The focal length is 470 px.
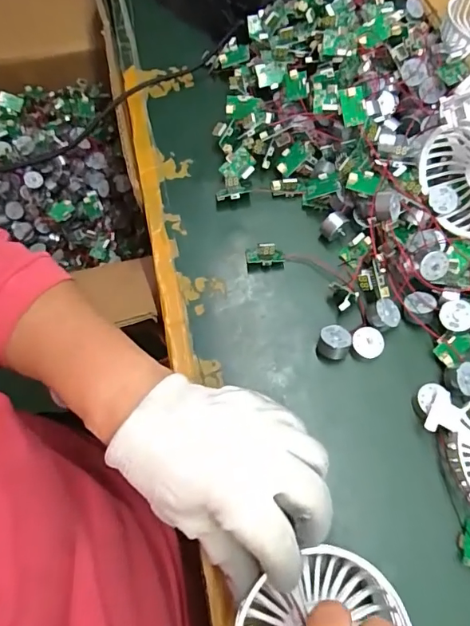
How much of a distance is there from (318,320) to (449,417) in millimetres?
114

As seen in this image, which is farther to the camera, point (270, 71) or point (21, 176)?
point (21, 176)

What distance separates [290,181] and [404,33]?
0.18 metres

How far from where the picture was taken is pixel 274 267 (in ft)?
1.25

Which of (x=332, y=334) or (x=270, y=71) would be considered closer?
(x=332, y=334)

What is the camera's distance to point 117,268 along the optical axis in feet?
1.60

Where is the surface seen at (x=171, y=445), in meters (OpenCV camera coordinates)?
(-0.030, 0.063, 0.239)

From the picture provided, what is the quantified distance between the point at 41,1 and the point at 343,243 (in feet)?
2.06

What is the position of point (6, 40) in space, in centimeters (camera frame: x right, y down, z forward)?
(-35.7, -42.7, 71.2)

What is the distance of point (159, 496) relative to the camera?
0.24 meters

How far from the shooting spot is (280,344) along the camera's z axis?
0.36 metres

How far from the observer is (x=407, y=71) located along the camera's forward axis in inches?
15.83

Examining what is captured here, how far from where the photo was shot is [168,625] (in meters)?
0.40

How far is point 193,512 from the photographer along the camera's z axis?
23.8cm

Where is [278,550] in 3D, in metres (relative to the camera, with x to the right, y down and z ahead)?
(0.021, 0.110, 0.234)

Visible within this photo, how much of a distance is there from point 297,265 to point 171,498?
0.689 feet

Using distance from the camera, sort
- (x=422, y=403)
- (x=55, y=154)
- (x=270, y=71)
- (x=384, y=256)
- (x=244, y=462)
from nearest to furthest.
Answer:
(x=244, y=462) → (x=422, y=403) → (x=384, y=256) → (x=270, y=71) → (x=55, y=154)

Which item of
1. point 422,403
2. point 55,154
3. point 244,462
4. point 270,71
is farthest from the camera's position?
point 55,154

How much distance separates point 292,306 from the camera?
14.63 inches

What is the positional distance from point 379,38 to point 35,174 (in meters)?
0.46

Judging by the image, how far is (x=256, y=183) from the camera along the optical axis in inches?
15.80

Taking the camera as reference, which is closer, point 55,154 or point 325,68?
point 325,68

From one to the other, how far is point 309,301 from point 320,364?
0.05m
